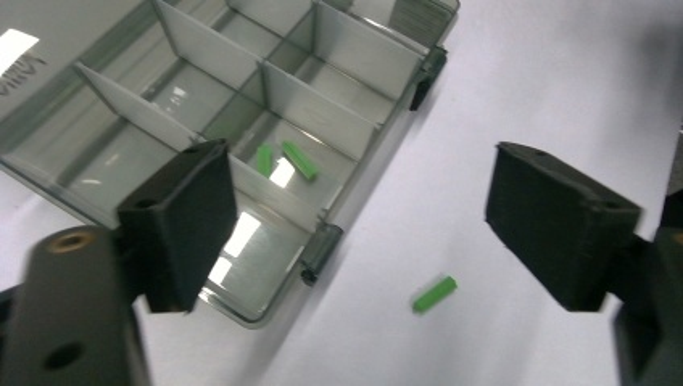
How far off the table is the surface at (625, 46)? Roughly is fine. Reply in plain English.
Its height is 0.00 meters.
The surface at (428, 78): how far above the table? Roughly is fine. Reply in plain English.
It's 0.03 meters up.
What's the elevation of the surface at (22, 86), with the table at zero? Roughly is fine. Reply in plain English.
It's 0.02 meters up.
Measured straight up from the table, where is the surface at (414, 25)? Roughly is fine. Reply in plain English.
It's 0.02 meters up.
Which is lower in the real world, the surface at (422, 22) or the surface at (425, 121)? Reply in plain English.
The surface at (425, 121) is lower.
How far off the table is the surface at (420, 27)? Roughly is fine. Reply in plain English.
It's 0.02 meters up.
